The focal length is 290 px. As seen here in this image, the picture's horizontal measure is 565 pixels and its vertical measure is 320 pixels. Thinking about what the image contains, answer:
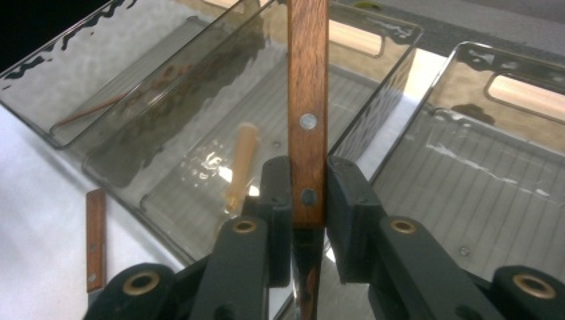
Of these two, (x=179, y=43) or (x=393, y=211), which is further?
(x=179, y=43)

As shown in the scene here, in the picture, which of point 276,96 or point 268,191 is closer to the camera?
point 268,191

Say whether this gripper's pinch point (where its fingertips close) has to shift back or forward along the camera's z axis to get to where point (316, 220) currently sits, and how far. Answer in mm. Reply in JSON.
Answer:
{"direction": "back", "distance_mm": 25}

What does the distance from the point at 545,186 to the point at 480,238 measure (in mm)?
77

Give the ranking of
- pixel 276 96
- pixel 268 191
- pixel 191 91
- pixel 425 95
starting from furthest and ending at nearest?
pixel 276 96 → pixel 191 91 → pixel 425 95 → pixel 268 191

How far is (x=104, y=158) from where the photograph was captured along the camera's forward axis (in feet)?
0.745

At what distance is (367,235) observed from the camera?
72 mm

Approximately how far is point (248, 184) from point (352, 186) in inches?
7.79

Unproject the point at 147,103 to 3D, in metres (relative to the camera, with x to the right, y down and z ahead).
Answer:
(-0.124, -0.052, 0.265)

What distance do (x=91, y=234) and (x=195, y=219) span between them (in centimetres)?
9.3

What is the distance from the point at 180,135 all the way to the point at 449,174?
254 millimetres

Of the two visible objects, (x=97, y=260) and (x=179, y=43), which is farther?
(x=179, y=43)

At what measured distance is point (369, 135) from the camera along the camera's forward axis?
26.4cm

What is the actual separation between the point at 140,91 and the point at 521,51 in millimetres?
1598

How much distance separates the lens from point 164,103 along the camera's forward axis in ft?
0.825

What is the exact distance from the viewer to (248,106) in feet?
1.080

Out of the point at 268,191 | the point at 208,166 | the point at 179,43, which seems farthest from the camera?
the point at 179,43

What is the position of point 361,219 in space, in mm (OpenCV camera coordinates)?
(20, 15, 71)

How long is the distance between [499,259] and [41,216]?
410 mm

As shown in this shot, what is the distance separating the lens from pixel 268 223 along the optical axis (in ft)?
0.231

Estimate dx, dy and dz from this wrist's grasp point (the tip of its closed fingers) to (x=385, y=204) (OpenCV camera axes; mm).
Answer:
(79, 31, 132)

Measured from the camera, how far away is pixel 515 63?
222 mm

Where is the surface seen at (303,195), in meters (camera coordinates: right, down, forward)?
(0.006, 0.011, 0.088)

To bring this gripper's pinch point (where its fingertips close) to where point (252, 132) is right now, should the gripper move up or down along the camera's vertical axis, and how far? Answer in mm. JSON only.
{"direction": "up", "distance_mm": 33}

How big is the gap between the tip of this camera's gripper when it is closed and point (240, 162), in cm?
16.6

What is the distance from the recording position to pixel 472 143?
0.269 metres

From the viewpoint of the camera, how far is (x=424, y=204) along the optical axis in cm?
24.4
